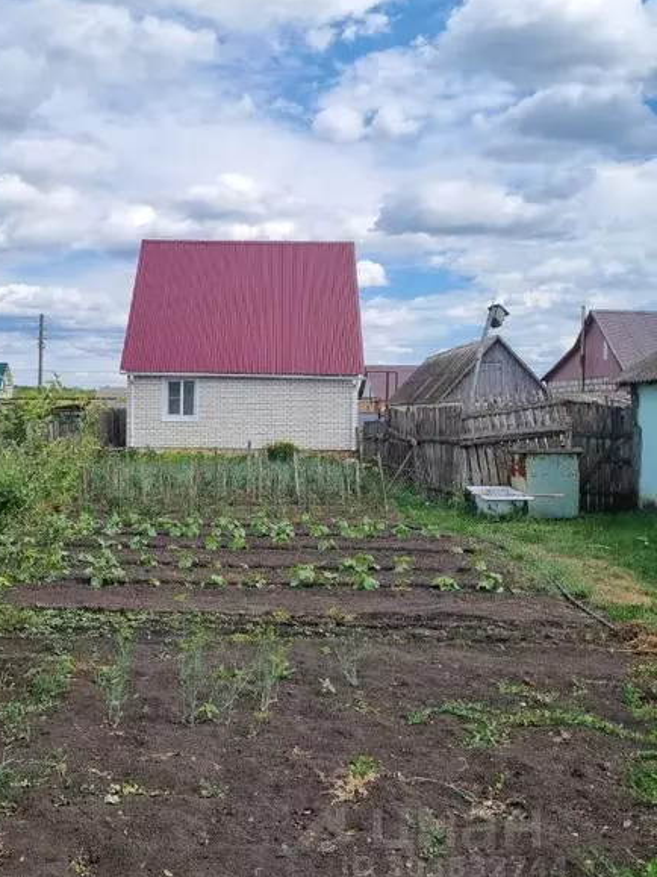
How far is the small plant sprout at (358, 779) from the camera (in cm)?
410.4
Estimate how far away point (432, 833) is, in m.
3.580
